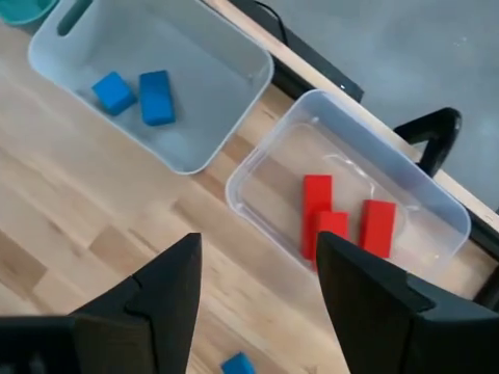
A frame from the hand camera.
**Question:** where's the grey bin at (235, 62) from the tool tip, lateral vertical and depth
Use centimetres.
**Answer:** left 0.8 cm, up 5.4 cm, forward 29.1 cm

